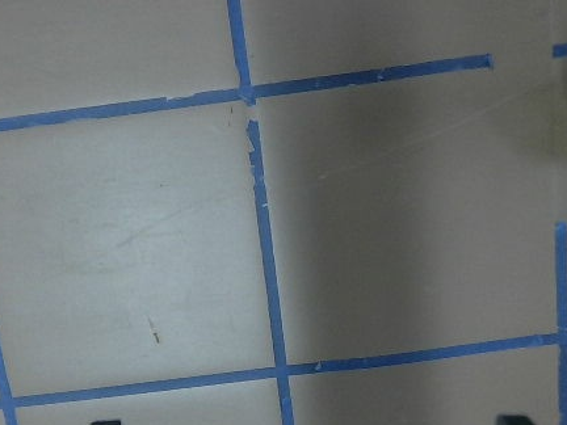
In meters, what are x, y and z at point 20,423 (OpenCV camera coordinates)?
(-0.231, 0.185, 0.526)

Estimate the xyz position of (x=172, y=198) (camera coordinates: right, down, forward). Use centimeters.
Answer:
(-9.0, -1.1, 49.0)

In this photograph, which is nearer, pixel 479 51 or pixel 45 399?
pixel 479 51

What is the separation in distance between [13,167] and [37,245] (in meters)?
0.067

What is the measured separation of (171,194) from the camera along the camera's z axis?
0.490 m

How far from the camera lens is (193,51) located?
46.8cm

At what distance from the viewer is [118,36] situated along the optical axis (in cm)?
46.3

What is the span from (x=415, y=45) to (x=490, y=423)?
331 millimetres

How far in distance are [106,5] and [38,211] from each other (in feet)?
0.566

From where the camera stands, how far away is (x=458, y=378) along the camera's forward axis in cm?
53.2

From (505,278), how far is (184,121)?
294mm

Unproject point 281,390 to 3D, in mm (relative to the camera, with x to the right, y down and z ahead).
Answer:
(-2, 154, 529)

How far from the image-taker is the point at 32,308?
1.657 feet

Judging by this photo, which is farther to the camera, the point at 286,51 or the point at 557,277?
the point at 557,277

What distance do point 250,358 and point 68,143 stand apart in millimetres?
234

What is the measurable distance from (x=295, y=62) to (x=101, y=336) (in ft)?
0.916

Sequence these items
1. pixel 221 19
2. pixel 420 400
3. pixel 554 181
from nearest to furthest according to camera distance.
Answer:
pixel 221 19 → pixel 554 181 → pixel 420 400

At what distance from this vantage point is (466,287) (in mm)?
515

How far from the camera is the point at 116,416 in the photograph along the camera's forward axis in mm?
528

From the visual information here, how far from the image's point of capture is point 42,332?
0.510 metres

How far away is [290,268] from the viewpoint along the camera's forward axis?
50.7 cm

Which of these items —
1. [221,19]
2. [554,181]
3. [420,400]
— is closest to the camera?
[221,19]

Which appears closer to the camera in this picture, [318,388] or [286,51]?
[286,51]
